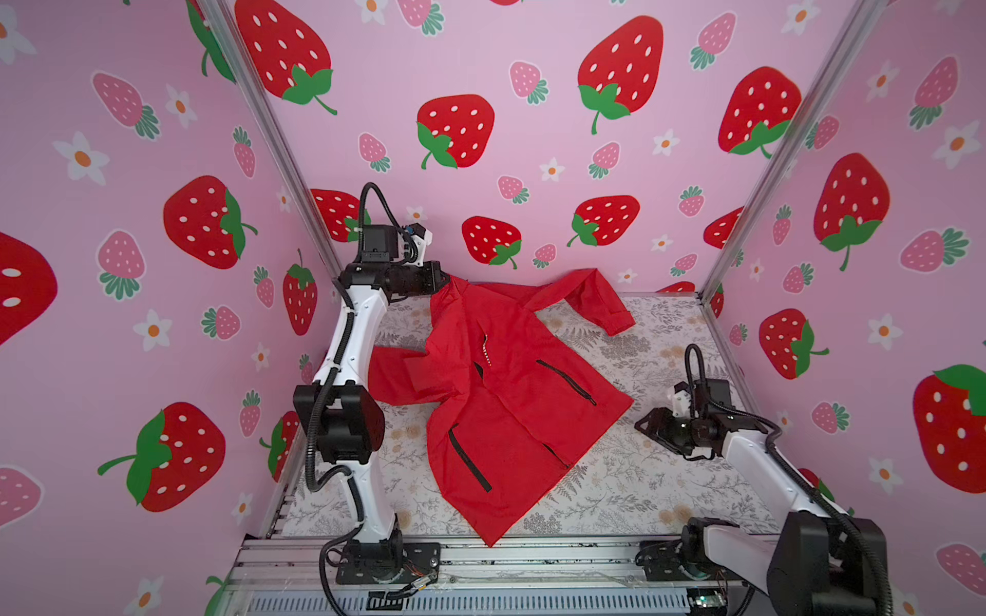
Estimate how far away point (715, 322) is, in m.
1.229
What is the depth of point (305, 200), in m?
0.969
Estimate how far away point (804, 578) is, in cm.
40.3
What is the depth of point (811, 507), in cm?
44.4
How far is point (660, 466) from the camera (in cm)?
88.2
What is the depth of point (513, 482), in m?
0.846
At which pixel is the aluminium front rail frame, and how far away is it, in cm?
(585, 576), 74.0 cm
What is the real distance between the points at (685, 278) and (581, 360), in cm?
48.4
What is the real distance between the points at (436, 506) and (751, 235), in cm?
109.4
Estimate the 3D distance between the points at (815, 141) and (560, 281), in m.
0.676
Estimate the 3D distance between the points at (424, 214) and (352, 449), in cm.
70.8
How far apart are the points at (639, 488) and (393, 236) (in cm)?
75.4
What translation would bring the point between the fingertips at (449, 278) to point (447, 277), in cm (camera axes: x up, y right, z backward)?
0.0, -0.4, 1.5
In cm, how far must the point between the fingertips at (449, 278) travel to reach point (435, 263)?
10.3
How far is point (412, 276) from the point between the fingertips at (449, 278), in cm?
13.5
